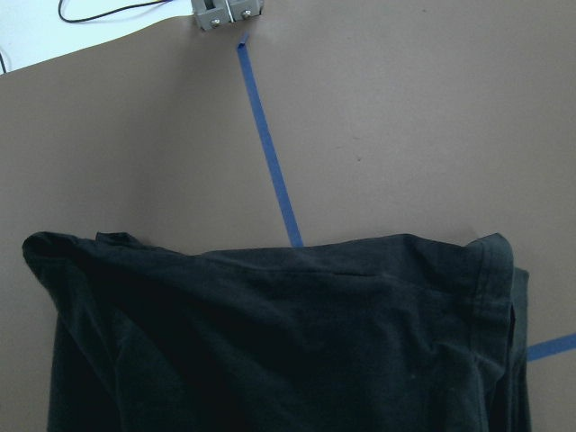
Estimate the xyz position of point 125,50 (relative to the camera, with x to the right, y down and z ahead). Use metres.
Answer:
(-0.171, -0.172, 0.436)

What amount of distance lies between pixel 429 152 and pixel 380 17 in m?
0.155

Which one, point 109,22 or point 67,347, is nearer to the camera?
point 67,347

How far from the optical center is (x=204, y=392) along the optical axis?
28.1 centimetres

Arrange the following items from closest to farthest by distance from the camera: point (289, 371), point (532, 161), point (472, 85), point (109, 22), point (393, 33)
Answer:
point (289, 371) → point (532, 161) → point (472, 85) → point (393, 33) → point (109, 22)

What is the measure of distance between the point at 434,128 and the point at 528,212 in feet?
0.343

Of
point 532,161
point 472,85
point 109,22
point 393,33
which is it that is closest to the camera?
point 532,161

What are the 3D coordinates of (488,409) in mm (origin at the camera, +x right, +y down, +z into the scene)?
(133, 130, 277)

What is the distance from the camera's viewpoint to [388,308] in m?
0.301

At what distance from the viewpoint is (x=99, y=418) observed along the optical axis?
29.1 cm

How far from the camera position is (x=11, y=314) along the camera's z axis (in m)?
0.355

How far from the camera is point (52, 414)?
0.954 ft

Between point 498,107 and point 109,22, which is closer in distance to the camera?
point 498,107

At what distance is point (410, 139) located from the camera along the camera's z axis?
0.367 metres

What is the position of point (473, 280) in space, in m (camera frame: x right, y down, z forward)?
(0.135, 0.048, 0.305)

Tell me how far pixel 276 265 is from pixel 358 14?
0.272 m

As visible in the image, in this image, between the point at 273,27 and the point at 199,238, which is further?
the point at 273,27

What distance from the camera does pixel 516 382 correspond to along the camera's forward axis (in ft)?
0.951

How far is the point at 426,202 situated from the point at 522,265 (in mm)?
87

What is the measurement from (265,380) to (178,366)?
60 millimetres

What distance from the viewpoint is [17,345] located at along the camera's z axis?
345 mm

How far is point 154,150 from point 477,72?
30.8 cm

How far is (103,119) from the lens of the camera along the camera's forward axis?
0.411m
